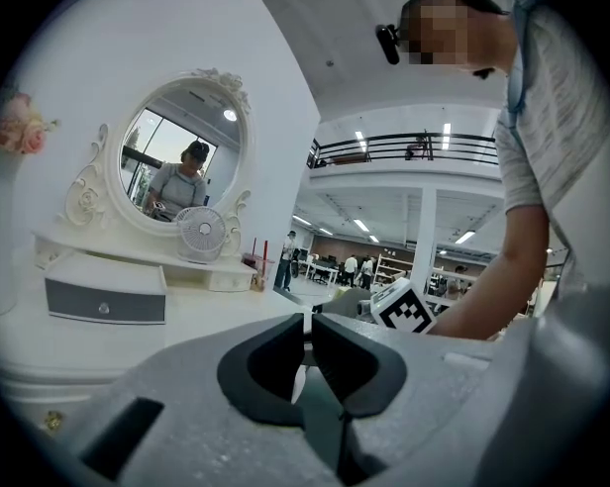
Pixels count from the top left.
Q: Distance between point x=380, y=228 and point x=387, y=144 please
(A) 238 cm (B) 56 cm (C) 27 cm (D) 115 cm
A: (A)
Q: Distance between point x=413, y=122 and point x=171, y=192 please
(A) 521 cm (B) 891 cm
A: (A)
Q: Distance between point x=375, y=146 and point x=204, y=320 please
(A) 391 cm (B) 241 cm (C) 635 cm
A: (A)
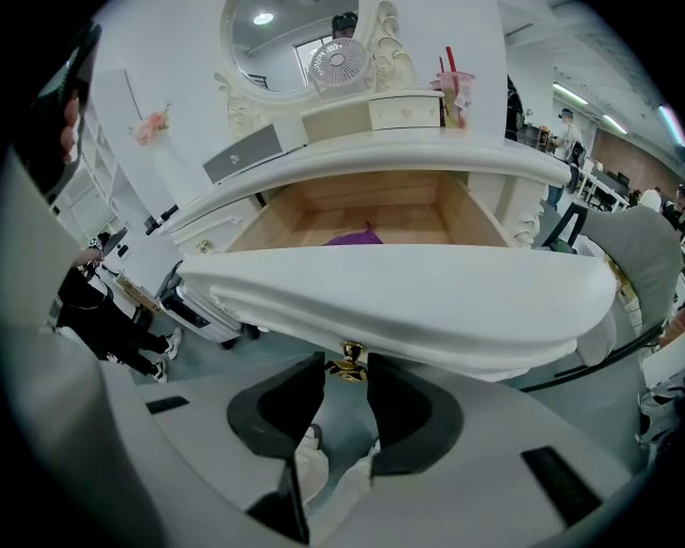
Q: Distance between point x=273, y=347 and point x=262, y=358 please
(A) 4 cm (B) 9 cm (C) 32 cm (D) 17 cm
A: (B)
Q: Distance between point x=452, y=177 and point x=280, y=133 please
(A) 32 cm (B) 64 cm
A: (A)
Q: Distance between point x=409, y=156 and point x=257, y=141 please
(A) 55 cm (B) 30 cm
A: (B)
